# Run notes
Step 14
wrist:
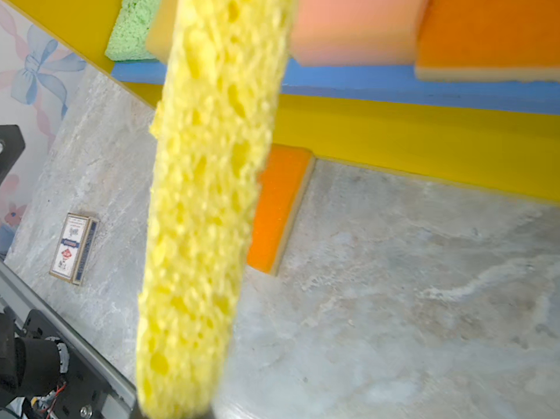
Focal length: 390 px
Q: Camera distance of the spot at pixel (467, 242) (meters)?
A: 0.337
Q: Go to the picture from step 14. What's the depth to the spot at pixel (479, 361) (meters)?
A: 0.316
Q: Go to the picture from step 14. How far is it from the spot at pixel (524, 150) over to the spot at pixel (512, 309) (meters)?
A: 0.103
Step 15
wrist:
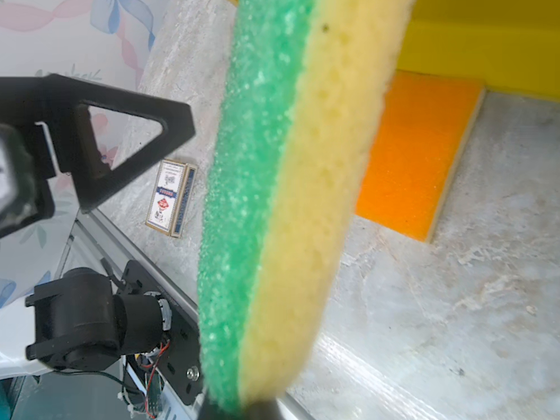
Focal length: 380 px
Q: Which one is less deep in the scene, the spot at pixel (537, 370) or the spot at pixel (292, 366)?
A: spot at pixel (292, 366)
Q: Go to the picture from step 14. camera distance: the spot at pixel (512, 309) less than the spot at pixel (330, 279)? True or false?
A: true
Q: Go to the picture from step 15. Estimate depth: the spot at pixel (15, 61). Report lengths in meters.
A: 0.501
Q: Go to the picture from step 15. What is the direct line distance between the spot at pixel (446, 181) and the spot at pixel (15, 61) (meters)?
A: 0.579
